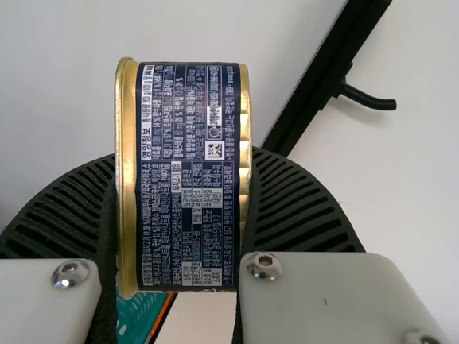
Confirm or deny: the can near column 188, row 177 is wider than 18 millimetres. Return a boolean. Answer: True
